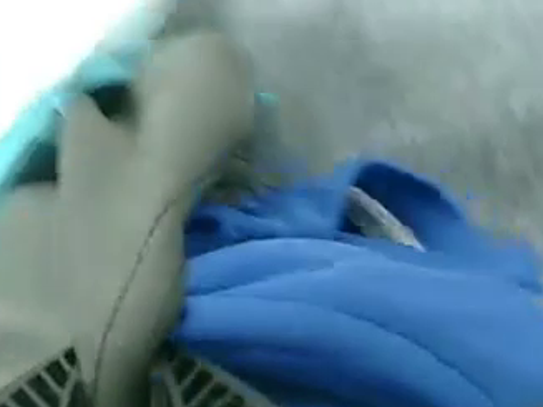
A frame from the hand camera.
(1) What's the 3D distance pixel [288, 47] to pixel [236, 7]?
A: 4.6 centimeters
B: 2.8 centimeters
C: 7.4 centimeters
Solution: B: 2.8 centimeters
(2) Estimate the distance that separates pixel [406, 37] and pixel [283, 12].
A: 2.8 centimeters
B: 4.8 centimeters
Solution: B: 4.8 centimeters
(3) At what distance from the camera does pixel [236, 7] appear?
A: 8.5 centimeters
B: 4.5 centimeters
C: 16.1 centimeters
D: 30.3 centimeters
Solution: D: 30.3 centimeters
